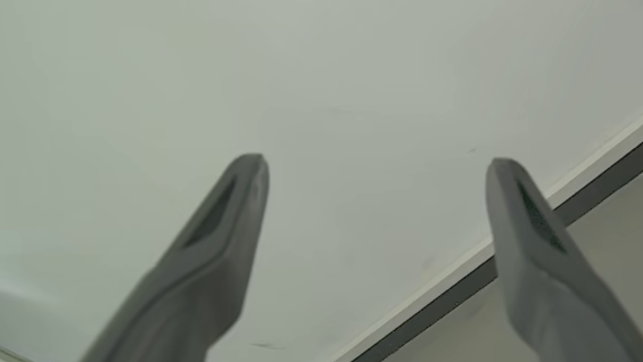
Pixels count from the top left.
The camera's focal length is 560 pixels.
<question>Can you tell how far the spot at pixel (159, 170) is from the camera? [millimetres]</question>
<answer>I'd estimate 818 millimetres.</answer>
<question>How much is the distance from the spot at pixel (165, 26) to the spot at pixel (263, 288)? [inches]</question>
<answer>Straight line: 17.9 inches.</answer>
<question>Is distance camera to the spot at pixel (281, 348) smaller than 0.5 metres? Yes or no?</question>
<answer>no</answer>
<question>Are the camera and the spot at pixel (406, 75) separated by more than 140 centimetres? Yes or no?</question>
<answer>no</answer>
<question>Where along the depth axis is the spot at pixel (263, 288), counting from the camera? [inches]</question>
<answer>Close to 37.1 inches.</answer>
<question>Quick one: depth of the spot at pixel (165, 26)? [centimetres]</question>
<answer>Around 68.1 centimetres.</answer>
